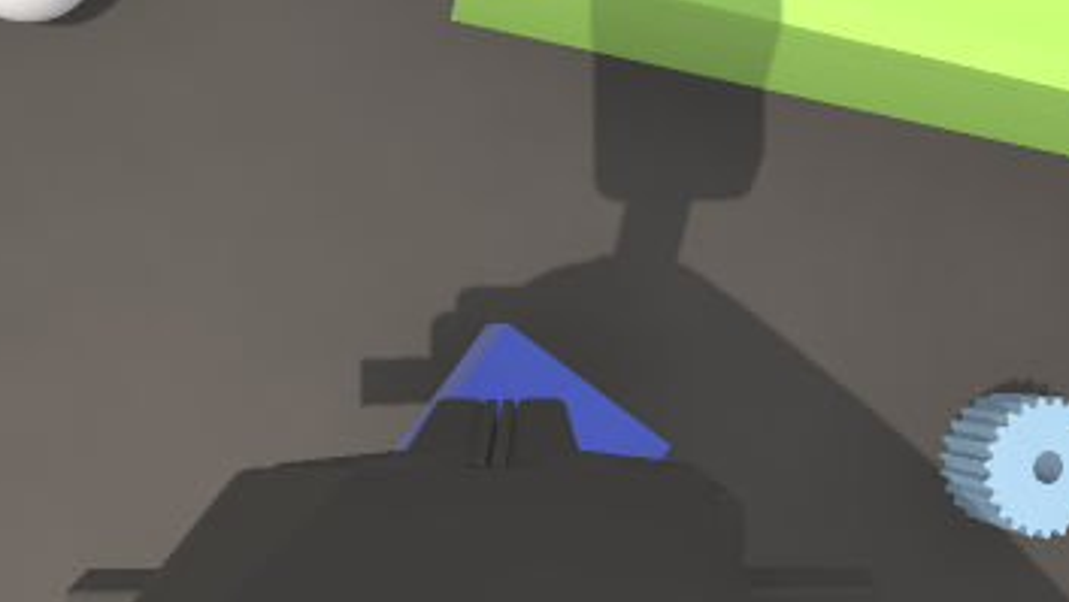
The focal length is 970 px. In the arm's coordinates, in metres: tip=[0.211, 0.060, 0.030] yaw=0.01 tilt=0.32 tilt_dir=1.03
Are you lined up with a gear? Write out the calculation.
Gear: pixel (1006, 452)
Spot straight below the gripper: (482, 442)
Error right in the picture ≈ 0.130 m
Error up in the picture ≈ -0.006 m
Picture right, in the arm's axes = (cos(yaw), sin(yaw)) = (cos(0.01), sin(0.01)) = (1.000, 0.010)
Picture up, in the arm's axes = (-sin(yaw), cos(yaw)) = (-0.010, 1.000)
Move = error right × picture right + error up × picture up = 0.130 × (1.000, 0.010) + (-0.006) × (-0.010, 1.000) = (0.130, -0.005) m
Goal = tip + move = (0.211, 0.060) + (0.130, -0.005) = (0.341, 0.055) m
Distance to move = √(0.130² + (-0.005)²) = 0.130 m
Lined up (within 0.02 m)? 0.130 ≥ 0.02, so no
